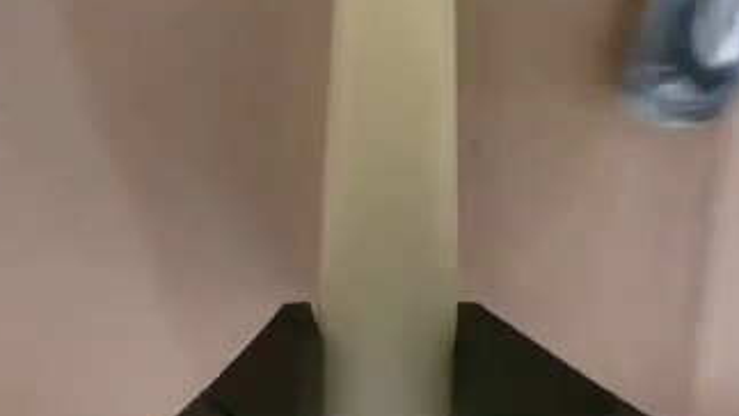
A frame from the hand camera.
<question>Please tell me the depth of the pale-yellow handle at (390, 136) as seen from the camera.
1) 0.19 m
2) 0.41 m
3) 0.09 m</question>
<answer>3) 0.09 m</answer>
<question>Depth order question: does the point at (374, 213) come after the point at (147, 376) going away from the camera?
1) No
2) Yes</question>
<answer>1) No</answer>
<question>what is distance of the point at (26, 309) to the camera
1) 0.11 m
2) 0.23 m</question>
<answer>1) 0.11 m</answer>
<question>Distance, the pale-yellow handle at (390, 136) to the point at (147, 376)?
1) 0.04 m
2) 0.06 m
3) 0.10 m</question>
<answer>2) 0.06 m</answer>
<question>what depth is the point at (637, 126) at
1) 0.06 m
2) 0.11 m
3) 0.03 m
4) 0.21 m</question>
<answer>2) 0.11 m</answer>
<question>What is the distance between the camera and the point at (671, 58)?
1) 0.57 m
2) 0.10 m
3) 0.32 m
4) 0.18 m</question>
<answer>2) 0.10 m</answer>
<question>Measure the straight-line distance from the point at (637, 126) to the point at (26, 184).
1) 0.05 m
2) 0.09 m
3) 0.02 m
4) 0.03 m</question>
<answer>2) 0.09 m</answer>
